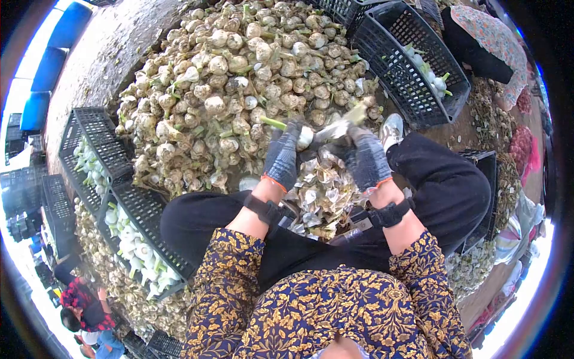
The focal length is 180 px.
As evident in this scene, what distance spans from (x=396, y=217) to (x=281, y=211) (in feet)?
0.667

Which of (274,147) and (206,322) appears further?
(274,147)

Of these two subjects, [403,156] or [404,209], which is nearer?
[404,209]

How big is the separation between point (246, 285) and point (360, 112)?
36.1cm

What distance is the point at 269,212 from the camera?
29.8 centimetres

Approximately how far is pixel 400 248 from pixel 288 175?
0.231 metres

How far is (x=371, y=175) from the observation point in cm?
25.4

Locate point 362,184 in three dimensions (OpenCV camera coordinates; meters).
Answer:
(0.139, 0.009, 0.275)

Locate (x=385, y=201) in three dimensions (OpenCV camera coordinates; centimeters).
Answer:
(17.0, 3.5, 25.3)

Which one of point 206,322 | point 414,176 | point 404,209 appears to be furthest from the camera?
point 414,176

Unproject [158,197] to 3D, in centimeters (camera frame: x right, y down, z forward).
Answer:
(-48.8, 7.6, 63.9)

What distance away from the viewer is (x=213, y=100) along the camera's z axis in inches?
17.37

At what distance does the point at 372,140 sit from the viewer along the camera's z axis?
253 mm

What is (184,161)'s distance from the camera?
22.68 inches

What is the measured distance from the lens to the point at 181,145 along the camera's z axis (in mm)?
513

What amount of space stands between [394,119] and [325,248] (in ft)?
1.693

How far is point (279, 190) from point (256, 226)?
0.070m

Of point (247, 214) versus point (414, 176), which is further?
point (414, 176)

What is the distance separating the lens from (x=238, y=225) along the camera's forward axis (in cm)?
28.7

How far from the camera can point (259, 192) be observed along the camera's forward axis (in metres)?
0.297

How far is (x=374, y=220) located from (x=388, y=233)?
0.116 feet

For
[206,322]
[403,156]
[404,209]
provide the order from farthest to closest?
[403,156] > [404,209] > [206,322]

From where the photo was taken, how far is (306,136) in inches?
12.37
